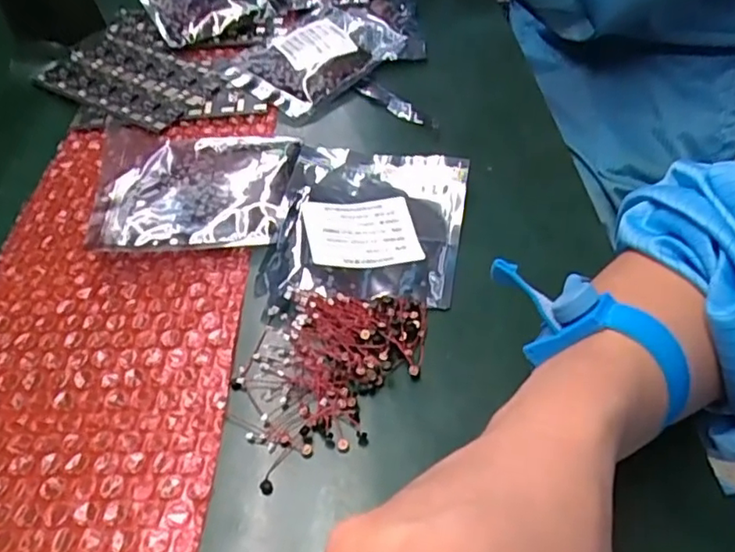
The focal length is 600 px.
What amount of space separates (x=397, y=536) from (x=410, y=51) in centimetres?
39.5

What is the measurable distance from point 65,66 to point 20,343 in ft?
0.898

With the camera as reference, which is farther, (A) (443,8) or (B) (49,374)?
(A) (443,8)

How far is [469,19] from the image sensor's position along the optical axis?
19.90 inches

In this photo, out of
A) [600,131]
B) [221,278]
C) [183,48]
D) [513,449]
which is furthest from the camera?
[600,131]

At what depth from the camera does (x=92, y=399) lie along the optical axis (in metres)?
0.270

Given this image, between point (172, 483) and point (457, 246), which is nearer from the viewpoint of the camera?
point (172, 483)

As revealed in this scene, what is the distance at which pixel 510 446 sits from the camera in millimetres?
145

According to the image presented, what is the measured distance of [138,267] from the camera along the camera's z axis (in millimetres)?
326

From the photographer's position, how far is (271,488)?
0.789 feet

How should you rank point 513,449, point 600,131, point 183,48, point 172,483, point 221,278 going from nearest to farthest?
point 513,449 < point 172,483 < point 221,278 < point 183,48 < point 600,131

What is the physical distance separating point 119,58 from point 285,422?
0.350 meters

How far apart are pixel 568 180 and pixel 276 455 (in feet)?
0.750

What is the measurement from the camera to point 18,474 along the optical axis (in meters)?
0.246

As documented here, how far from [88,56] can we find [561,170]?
369mm

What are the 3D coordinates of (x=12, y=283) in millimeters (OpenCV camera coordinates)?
(-186, 4, 322)

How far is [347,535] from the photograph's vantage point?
134mm

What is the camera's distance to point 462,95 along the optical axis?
1.434 ft

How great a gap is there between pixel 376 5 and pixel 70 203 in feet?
0.978

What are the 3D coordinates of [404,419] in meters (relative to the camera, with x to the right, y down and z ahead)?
(0.016, 0.062, 0.261)

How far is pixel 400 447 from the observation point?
0.253m

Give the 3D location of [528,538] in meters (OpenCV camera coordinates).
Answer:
(0.033, 0.054, 0.124)
